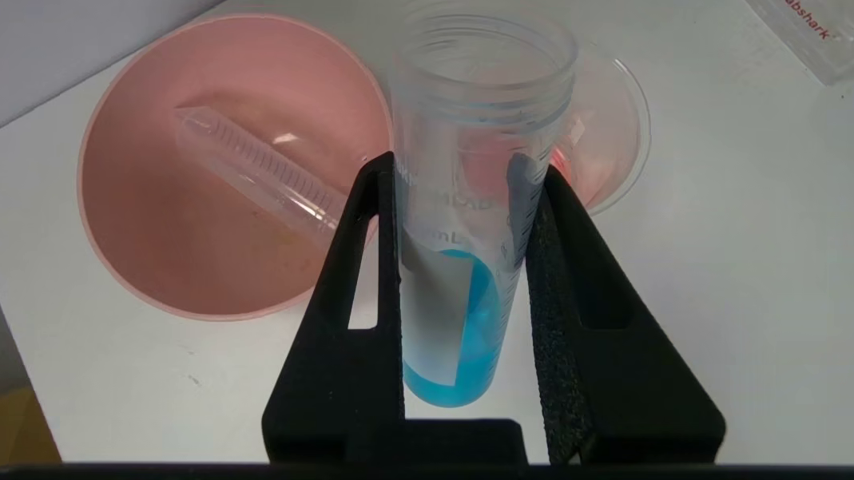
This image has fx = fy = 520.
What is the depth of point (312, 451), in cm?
6.5
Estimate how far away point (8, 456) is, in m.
1.015
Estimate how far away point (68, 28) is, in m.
0.293
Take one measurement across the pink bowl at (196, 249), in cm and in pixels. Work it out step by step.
Real span ≈ 14.7 cm
Opposite edges: (147, 300), (301, 22)
Span in the image = √((301 − 147)² + (300 − 22)²) = 318 px
